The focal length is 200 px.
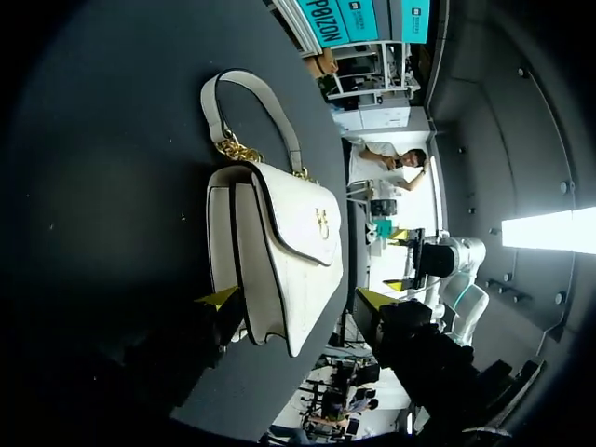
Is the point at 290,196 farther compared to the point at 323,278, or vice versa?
the point at 323,278

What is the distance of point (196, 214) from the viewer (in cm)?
12.1

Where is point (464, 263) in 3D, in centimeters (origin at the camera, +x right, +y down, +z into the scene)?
(41.7, 10.4, 35.4)

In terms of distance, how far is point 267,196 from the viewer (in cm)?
10.6

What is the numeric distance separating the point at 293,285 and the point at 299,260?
0.021m

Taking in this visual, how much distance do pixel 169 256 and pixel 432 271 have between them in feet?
1.480

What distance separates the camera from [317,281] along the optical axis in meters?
0.175

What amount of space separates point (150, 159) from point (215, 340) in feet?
0.330

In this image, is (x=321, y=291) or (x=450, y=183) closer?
(x=321, y=291)

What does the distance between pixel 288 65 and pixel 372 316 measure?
1.260 ft

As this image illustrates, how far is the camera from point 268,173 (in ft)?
0.374

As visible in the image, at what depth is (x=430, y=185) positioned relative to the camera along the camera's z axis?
414.3 centimetres

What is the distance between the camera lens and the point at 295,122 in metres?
0.296

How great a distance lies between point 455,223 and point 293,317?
201.25 inches

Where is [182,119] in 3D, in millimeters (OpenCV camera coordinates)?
(-78, -69, 105)

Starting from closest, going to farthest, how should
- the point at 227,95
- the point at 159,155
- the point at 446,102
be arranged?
1. the point at 159,155
2. the point at 227,95
3. the point at 446,102

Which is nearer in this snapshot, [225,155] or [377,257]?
[225,155]

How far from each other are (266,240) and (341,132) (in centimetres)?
483.9

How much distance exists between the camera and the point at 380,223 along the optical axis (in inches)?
179.28

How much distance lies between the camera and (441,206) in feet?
12.659

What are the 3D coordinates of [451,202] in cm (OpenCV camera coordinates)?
(369.3, -45.5, 367.7)

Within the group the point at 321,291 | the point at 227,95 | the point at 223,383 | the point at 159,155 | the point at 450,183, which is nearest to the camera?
the point at 159,155

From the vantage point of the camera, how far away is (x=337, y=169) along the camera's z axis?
0.620m
